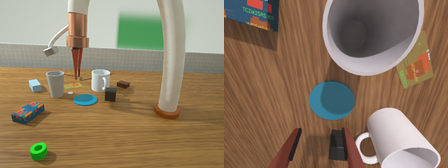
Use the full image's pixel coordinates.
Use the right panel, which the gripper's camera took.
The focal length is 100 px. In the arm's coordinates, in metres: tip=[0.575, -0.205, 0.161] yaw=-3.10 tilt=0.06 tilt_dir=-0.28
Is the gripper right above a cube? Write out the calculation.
Cube: pixel (336, 146)
Where the gripper would land: (329, 90)
Error right in the image: about 0.018 m
Error up in the image: about -0.106 m
Image right, in the arm's axes = (cos(yaw), sin(yaw)) = (cos(-3.10), sin(-3.10)) = (-0.999, -0.042)
Image up, in the arm's axes = (-sin(yaw), cos(yaw)) = (0.042, -0.999)
Move = error right * image right + error up * image up = 0.018 * (-0.999, -0.042) + (-0.106) * (0.042, -0.999) = (-0.022, 0.105) m
Target = tip + move = (0.575, -0.205) + (-0.022, 0.105) = (0.553, -0.100) m
Distance to move = sqrt((-0.022)^2 + 0.105^2) = 0.107 m
Lined up (within 0.02 m)? 0.107 >= 0.02, so no
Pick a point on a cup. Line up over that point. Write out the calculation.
Cup: pixel (371, 32)
Where the gripper would land: (329, 90)
Error right in the image: about 0.059 m
Error up in the image: about 0.099 m
Image right, in the arm's axes = (cos(yaw), sin(yaw)) = (cos(-3.10), sin(-3.10)) = (-0.999, -0.042)
Image up, in the arm's axes = (-sin(yaw), cos(yaw)) = (0.042, -0.999)
Move = error right * image right + error up * image up = 0.059 * (-0.999, -0.042) + 0.099 * (0.042, -0.999) = (-0.055, -0.101) m
Target = tip + move = (0.575, -0.205) + (-0.055, -0.101) = (0.520, -0.306) m
Distance to move = sqrt((-0.055)^2 + (-0.101)^2) = 0.115 m
Lined up before the move (within 0.02 m)? 0.115 >= 0.02, so no
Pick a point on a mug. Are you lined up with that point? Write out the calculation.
Mug: pixel (395, 139)
Where the gripper would land: (329, 90)
Error right in the image: about 0.105 m
Error up in the image: about -0.045 m
Image right, in the arm's axes = (cos(yaw), sin(yaw)) = (cos(-3.10), sin(-3.10)) = (-0.999, -0.042)
Image up, in the arm's axes = (-sin(yaw), cos(yaw)) = (0.042, -0.999)
Move = error right * image right + error up * image up = 0.105 * (-0.999, -0.042) + (-0.045) * (0.042, -0.999) = (-0.107, 0.041) m
Target = tip + move = (0.575, -0.205) + (-0.107, 0.041) = (0.468, -0.164) m
Distance to move = sqrt((-0.107)^2 + 0.041^2) = 0.115 m
Lined up (within 0.02 m)? 0.115 >= 0.02, so no
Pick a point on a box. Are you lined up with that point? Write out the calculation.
Box: pixel (254, 12)
Where the gripper would land: (329, 90)
Error right in the image: about -0.092 m
Error up in the image: about 0.118 m
Image right, in the arm's axes = (cos(yaw), sin(yaw)) = (cos(-3.10), sin(-3.10)) = (-0.999, -0.042)
Image up, in the arm's axes = (-sin(yaw), cos(yaw)) = (0.042, -0.999)
Move = error right * image right + error up * image up = -0.092 * (-0.999, -0.042) + 0.118 * (0.042, -0.999) = (0.097, -0.114) m
Target = tip + move = (0.575, -0.205) + (0.097, -0.114) = (0.672, -0.319) m
Distance to move = sqrt(0.097^2 + (-0.114)^2) = 0.150 m
Lined up (within 0.02 m)? 0.150 >= 0.02, so no
